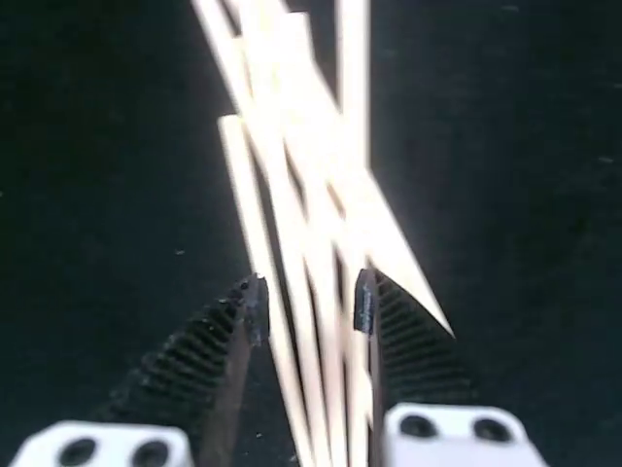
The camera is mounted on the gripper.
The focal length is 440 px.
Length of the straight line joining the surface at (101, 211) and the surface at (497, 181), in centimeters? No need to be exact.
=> 12 cm
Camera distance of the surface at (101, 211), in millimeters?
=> 129 mm
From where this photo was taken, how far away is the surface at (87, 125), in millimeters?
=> 121 mm
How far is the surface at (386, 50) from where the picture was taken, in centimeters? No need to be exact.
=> 12 cm
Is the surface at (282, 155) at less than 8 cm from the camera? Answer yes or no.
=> no
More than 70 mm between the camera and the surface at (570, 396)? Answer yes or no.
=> yes
